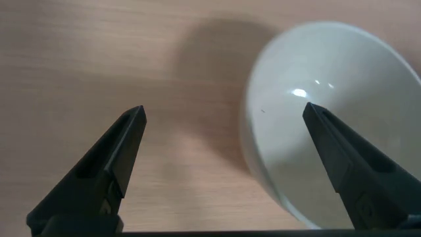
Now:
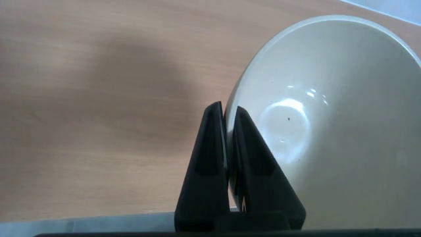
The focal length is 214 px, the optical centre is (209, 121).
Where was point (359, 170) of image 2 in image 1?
out of view
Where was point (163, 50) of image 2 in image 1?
out of view
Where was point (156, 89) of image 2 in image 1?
[164, 69]
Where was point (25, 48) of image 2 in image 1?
out of view
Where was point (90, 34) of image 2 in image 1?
out of view
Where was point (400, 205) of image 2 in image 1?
out of view
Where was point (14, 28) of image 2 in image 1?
out of view
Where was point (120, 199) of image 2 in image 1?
out of view
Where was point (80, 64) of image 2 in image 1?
[30, 25]
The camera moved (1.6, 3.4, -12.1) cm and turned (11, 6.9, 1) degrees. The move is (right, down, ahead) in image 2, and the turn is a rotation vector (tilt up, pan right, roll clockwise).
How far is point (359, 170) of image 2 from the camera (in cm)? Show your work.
Same point in image 1: out of view, so can't triangulate
Estimated depth ≈ 15.3 cm
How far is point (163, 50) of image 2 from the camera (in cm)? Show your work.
Same point in image 1: out of view, so can't triangulate
Estimated depth ≈ 32.3 cm
